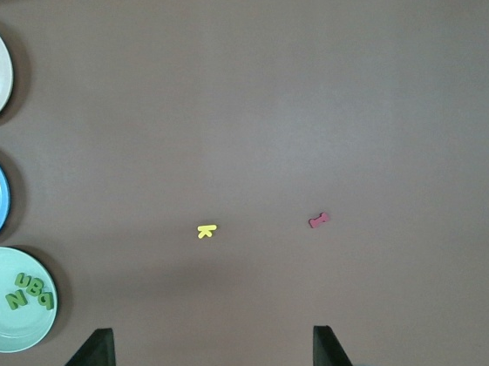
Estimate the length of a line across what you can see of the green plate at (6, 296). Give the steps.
Real span ≈ 19.7 cm
Edge pixels: (6, 247), (6, 352)
Apparent span = 352 - 247 = 105 px
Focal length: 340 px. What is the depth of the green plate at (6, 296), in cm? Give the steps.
Depth = focal length * real span / apparent span = 340 * 19.7 / 105 = 63.8 cm
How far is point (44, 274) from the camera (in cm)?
61.2
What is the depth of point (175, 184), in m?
0.60
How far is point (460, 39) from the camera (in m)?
0.56
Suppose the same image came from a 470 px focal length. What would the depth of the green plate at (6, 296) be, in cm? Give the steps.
Depth = focal length * real span / apparent span = 470 * 19.7 / 105 = 88.2 cm
